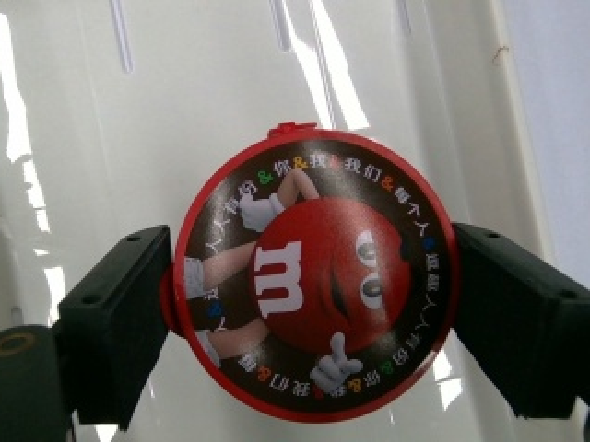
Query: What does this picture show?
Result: A round red container with a cartoon M&M's character on its lid sits between two black gripper jaws above a pale, glossy surface.
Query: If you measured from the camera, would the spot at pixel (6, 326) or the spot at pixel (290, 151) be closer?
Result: spot at pixel (290, 151)
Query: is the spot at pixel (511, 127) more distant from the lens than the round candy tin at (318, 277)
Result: Yes.
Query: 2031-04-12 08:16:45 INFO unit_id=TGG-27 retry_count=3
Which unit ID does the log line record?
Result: The log line records unit ID TGG-27.
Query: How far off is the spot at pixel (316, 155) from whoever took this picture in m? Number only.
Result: 0.08
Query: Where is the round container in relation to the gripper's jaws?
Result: The round container is between the two black jaws.
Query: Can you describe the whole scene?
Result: Two black gripper jaws reach in from the left and right, on either side of a round container with a red rim. Its dark lid shows a red cartoon candy character ringed by Chinese text and colourful ampersands. Behind it is a shiny whitish surface with bright reflections.
